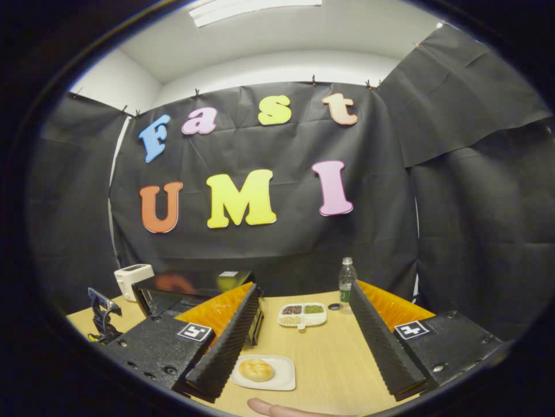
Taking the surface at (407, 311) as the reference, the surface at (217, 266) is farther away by 30.4 inches.
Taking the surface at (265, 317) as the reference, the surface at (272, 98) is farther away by 14.9 inches.
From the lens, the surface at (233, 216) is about 34.6 inches away.
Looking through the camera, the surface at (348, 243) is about 32.8 inches away.
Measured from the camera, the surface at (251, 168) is 35.8 inches away.
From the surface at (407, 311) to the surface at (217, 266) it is 35.3 inches.
